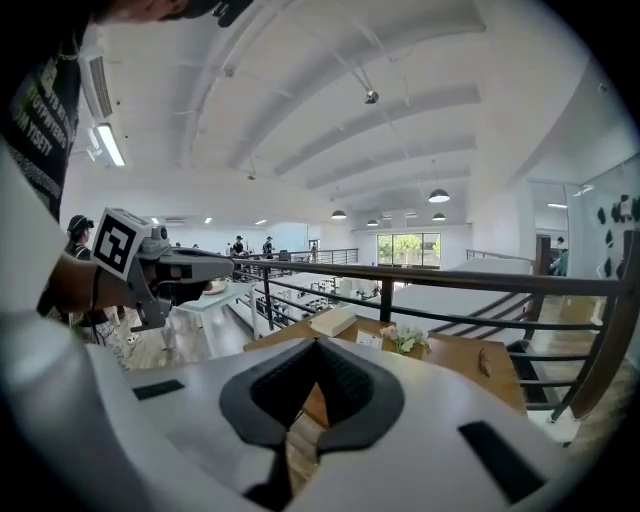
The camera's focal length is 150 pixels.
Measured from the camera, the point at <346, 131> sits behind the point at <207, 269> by 101 inches.
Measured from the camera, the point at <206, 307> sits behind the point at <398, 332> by 17 inches.
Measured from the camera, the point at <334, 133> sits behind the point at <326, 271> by 71 inches.
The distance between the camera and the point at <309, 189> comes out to 210 inches.
